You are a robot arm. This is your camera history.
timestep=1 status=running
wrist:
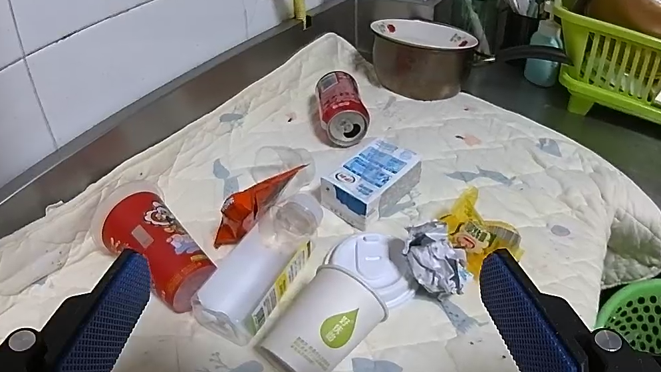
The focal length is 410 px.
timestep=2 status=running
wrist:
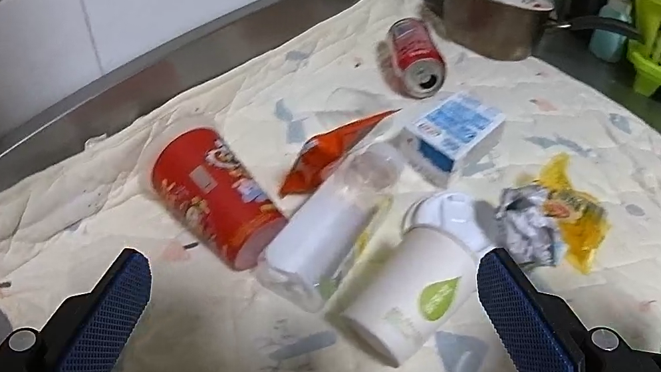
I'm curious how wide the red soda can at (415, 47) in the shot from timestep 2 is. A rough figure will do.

roughly 6 cm

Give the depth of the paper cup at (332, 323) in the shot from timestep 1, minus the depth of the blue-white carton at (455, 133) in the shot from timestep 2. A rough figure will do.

-11 cm

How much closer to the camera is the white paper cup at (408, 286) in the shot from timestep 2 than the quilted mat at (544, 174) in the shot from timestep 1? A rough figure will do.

24 cm

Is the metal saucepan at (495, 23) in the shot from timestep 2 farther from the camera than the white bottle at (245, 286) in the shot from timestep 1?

yes

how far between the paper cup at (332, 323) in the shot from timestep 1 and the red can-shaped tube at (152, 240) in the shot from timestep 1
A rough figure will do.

roughly 17 cm

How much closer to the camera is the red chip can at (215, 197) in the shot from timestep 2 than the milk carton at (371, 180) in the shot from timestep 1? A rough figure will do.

14 cm

